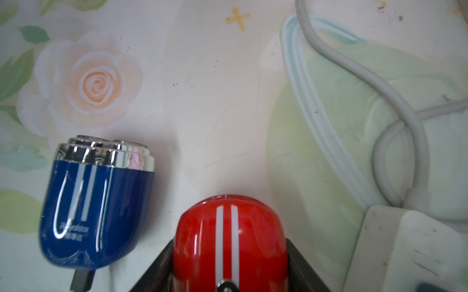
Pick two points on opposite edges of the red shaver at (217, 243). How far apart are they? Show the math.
Physical size ≈ 5.0 cm
Edge pixels: (174, 243), (285, 243)
Size in pixels = 285 − 174 = 111 px
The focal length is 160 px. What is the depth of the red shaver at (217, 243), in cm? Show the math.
Depth = focal length × physical size / size in pixels = 160 × 5.0 / 111 = 7.2 cm
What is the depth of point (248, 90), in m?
0.135
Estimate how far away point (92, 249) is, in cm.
8.8
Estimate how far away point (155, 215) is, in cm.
11.7
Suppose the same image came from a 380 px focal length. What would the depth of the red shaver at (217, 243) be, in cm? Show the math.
Depth = focal length × physical size / size in pixels = 380 × 5.0 / 111 = 17.1 cm
